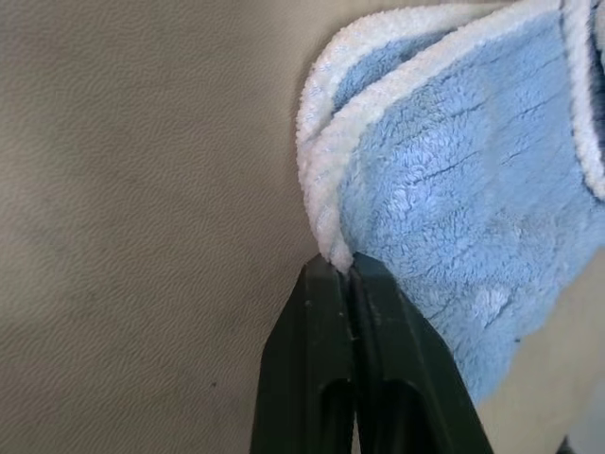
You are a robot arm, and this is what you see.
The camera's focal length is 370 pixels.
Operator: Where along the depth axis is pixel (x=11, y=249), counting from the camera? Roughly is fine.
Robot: 7 cm
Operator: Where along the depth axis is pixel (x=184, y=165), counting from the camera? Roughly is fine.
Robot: 8 cm
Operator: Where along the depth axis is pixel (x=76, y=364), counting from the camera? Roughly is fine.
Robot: 7 cm
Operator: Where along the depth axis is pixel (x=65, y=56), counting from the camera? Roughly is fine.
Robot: 7 cm
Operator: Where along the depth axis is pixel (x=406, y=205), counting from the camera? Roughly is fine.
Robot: 10 cm
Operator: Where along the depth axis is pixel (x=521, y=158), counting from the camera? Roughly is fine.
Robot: 12 cm
